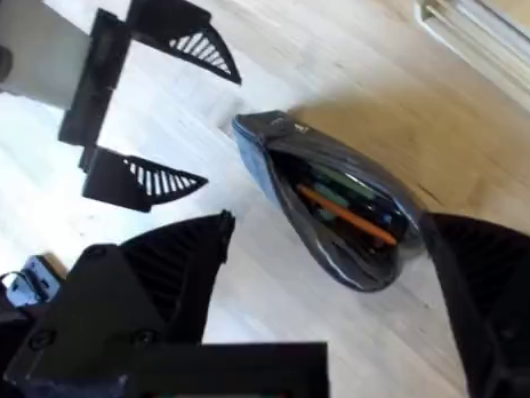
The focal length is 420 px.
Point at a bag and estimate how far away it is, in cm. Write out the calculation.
Location: (352, 211)
Edges: (252, 115), (401, 264)
Apparent span = √((401 - 252)² + (264 - 115)²) = 211 px
True span ≈ 21.9 cm
Depth = focal length · true span / apparent span = 420 · 21.9 / 211 = 43.6 cm
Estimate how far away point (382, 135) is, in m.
0.466
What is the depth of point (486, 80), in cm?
44.3
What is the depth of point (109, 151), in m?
0.335
